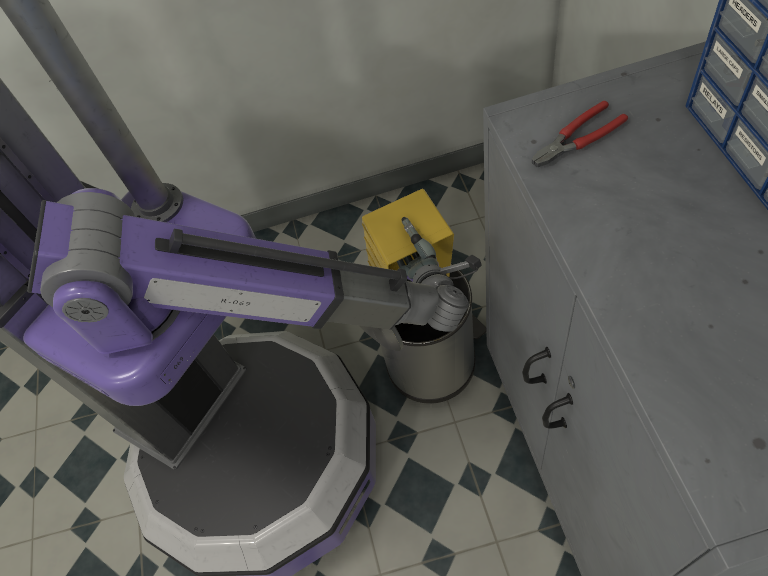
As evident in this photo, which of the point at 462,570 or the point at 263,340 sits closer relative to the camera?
the point at 462,570

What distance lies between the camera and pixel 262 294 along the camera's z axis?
978 millimetres

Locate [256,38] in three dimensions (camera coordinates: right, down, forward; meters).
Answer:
(-0.317, -0.620, 1.647)

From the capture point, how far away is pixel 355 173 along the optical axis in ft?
6.960

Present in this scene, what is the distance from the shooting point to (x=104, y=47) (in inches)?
61.47

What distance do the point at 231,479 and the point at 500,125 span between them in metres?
0.974

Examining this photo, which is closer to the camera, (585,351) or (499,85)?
(585,351)

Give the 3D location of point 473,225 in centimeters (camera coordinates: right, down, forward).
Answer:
(28.3, -19.8, 209.8)

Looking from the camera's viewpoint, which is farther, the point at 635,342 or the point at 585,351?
the point at 585,351

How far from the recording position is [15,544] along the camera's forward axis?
1.747 meters

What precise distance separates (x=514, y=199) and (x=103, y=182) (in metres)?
1.296

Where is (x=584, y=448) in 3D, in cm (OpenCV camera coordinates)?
(34.0, 27.2, 112.4)

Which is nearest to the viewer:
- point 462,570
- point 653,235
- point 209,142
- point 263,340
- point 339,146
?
point 653,235

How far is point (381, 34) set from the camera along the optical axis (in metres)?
1.732

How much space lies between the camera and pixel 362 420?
62.60 inches

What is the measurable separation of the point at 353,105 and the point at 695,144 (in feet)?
3.601

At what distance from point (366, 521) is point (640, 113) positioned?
1.143 meters

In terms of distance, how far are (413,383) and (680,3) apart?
102.9 centimetres

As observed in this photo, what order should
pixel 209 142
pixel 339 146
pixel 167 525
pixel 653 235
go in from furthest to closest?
pixel 339 146 → pixel 209 142 → pixel 167 525 → pixel 653 235

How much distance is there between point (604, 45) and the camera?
1.622 metres

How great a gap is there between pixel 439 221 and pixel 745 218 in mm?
568

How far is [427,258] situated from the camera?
4.191 ft

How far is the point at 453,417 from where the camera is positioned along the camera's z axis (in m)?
1.768
